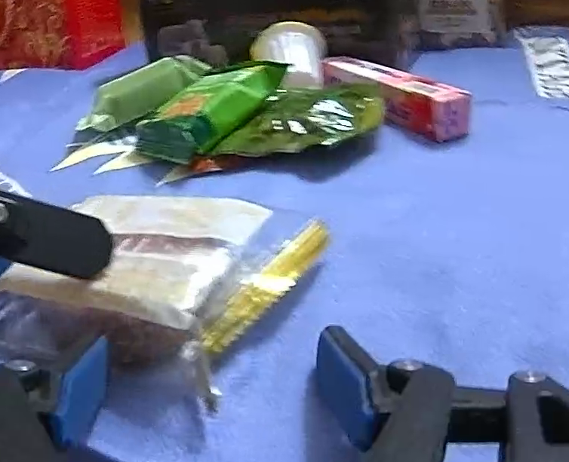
Q: Guess how far the point at [403, 435] is from the lens. Reply in plain English.
A: Somewhere near 2.9 inches.
Q: How far from the camera would you say the point at [549, 226] is? Reply in plain English.
A: It's about 7.8 inches away.
Q: Quick one: depth of the point at [561, 174]? Reply in plain English.
A: It's about 8.9 inches away.
Q: Please report the distance between the lens and the point at [395, 80]. Reply in plain English.
A: Around 11.8 inches.
Q: how far is it the point at [281, 59] to the point at [395, 80]
Reply in plain English.
A: About 2.9 inches.
Q: Distance between the point at [393, 28] and the point at [549, 226] please
Reply in plain English.
A: That's roughly 8.2 inches.
Q: Find the distance between the point at [281, 59] and the camera. Reply in plain English.
A: I'd estimate 13.0 inches.
